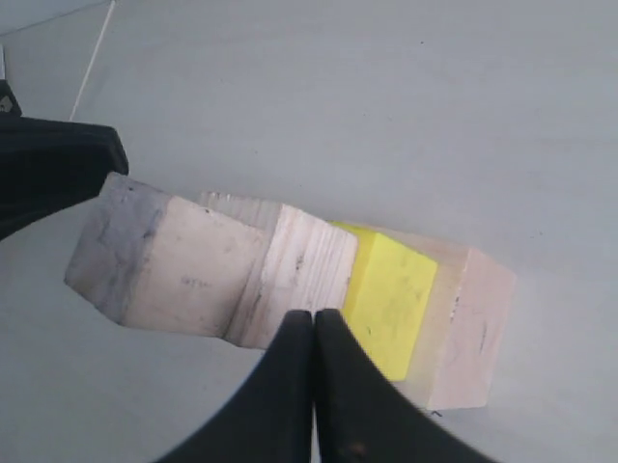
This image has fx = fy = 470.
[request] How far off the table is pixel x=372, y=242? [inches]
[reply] Its height is 5.4 inches.
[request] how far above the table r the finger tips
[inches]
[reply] The tips are 7.8 inches up.
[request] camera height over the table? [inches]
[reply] It's 11.7 inches up.
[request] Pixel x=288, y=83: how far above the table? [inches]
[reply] Its height is 0.0 inches.
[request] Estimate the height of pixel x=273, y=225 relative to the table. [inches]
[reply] Its height is 7.3 inches.
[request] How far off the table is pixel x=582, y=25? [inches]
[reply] It's 0.0 inches up.
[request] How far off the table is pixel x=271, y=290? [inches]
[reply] Its height is 7.1 inches.
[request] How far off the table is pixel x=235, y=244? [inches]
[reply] Its height is 7.7 inches.
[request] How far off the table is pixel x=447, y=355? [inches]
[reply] Its height is 2.8 inches.
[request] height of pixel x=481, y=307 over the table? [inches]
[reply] It's 1.8 inches up.
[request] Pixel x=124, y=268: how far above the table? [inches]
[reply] It's 8.9 inches up.
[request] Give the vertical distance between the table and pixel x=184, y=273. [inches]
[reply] Its height is 8.3 inches.
